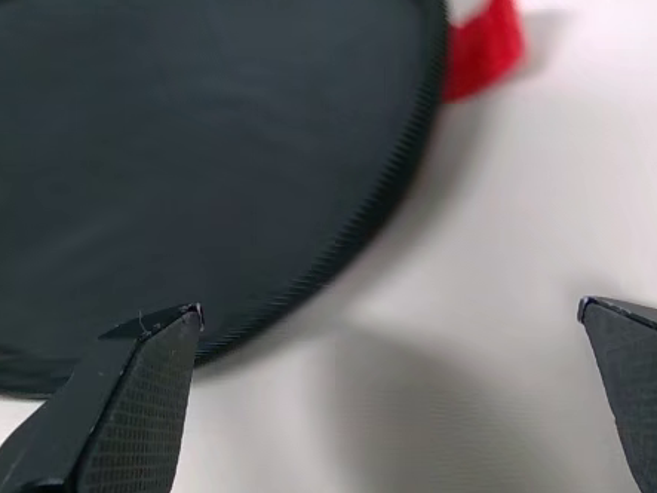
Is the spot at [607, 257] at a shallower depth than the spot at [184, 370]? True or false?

False.

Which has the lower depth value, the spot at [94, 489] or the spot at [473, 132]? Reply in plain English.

Closer: the spot at [94, 489]

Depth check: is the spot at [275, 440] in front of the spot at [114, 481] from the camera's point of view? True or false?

False.

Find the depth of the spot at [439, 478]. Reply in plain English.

106mm or so.

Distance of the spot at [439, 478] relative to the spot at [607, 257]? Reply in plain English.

Around 57mm.

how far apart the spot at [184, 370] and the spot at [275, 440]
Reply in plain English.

33mm

